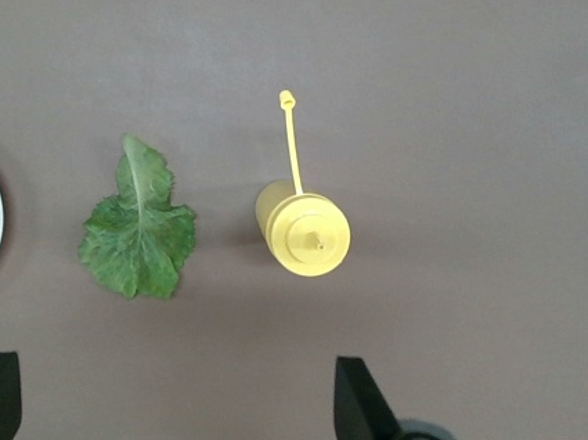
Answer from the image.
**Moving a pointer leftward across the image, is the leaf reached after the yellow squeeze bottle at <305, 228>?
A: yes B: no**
A: yes

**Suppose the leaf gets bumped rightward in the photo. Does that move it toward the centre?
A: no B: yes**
B: yes

